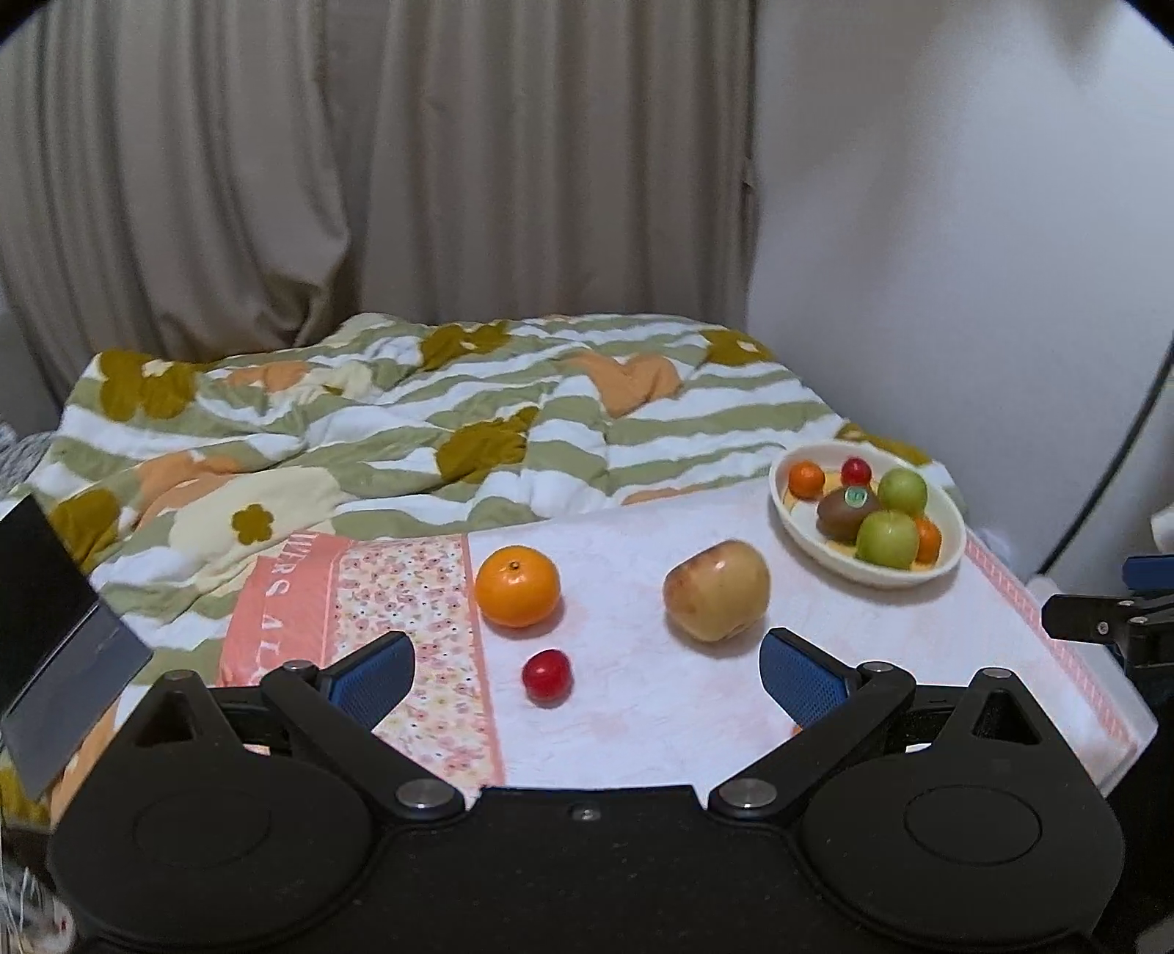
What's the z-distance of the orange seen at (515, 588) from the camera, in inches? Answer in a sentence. From where the picture was taken, the orange seen at (515, 588) is about 14.1 inches away.
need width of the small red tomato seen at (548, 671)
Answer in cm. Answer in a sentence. Width-wise, the small red tomato seen at (548, 671) comes in at 3.1 centimetres.
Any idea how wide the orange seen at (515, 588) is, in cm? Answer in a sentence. The width across the orange seen at (515, 588) works out to 5.7 centimetres.
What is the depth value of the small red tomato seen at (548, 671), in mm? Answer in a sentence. The small red tomato seen at (548, 671) sits 327 millimetres from the camera.
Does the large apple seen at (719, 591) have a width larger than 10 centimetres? nope
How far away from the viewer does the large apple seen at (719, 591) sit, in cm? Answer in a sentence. From where the picture was taken, the large apple seen at (719, 591) is about 33.7 centimetres away.
